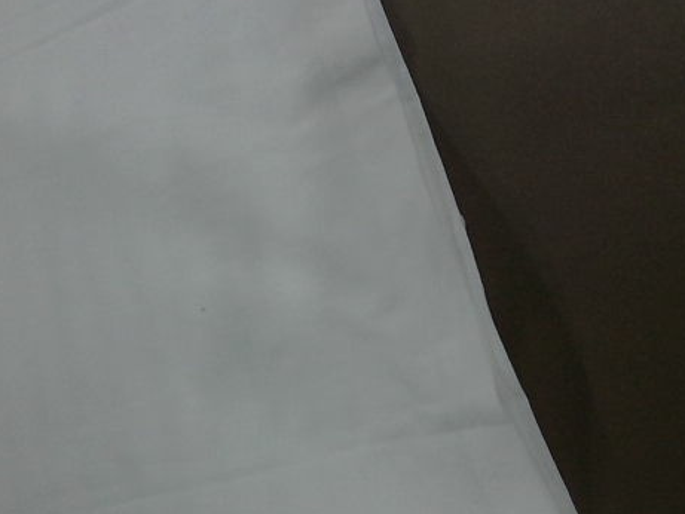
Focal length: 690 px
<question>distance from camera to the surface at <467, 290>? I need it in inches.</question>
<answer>roughly 9.6 in</answer>
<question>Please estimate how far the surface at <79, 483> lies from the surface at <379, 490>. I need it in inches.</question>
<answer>roughly 5.7 in</answer>
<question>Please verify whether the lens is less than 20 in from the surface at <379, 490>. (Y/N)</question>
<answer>Y</answer>
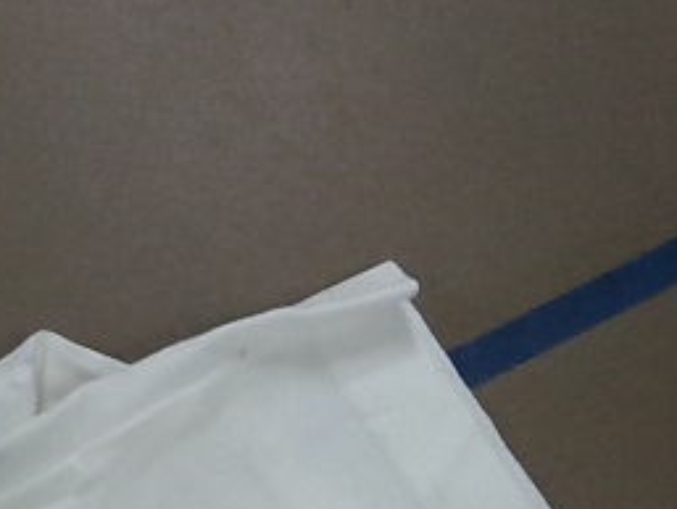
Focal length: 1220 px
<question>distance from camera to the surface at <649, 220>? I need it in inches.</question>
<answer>roughly 12.0 in</answer>
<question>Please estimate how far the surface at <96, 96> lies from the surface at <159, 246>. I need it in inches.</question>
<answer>roughly 1.8 in</answer>
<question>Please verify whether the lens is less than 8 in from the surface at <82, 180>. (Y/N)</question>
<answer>N</answer>
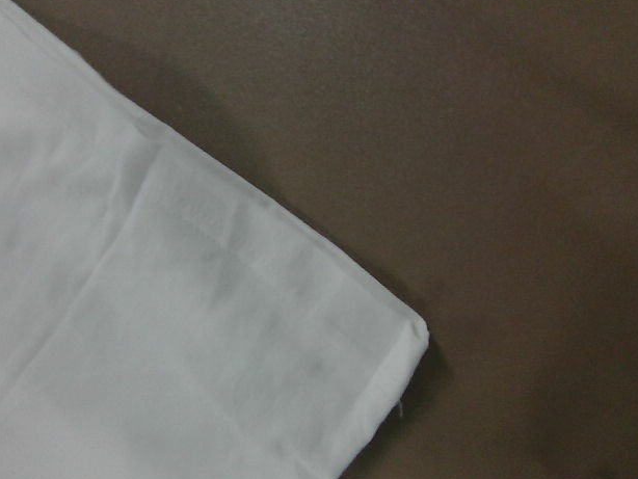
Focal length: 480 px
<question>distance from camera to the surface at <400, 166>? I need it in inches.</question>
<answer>roughly 6.5 in</answer>
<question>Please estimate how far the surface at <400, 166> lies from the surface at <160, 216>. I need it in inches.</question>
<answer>roughly 3.7 in</answer>
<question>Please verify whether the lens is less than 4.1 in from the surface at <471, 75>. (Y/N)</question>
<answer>N</answer>
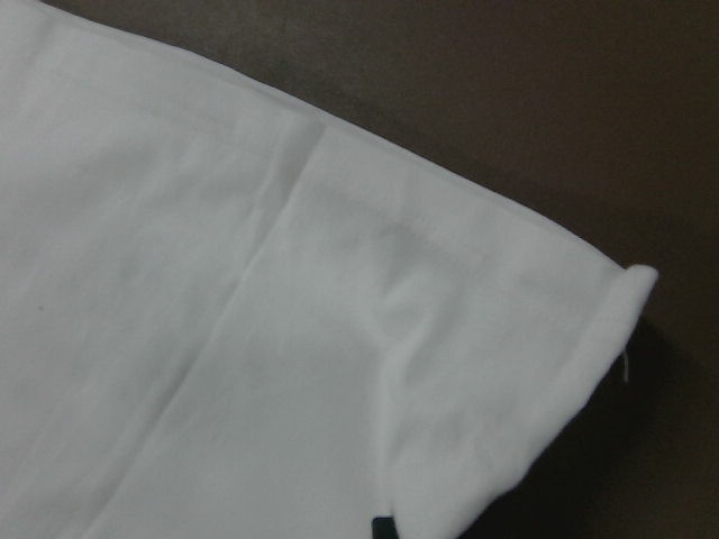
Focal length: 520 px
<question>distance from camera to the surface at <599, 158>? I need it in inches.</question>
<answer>roughly 6.8 in</answer>
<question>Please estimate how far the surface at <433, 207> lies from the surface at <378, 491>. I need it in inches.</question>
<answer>roughly 3.8 in</answer>
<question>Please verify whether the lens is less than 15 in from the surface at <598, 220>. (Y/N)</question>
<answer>Y</answer>
